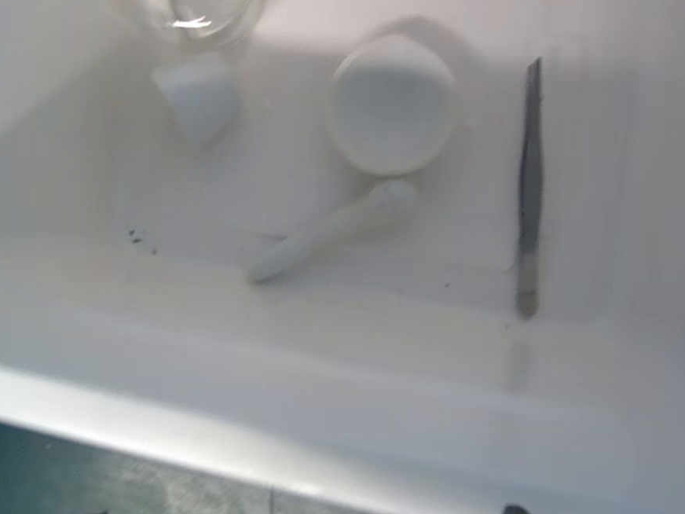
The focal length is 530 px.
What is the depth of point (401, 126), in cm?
26.9
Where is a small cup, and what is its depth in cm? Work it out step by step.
Location: (195, 84)
Opposite edges: (171, 111), (232, 77)
Span in the image = √((232 - 171)² + (111 - 77)²) = 70 px
Real span ≈ 3.7 cm
Distance = focal length × real span / span in the image = 530 × 3.7 / 70 = 28.0 cm
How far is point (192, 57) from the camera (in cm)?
27.5
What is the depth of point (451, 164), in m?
0.279
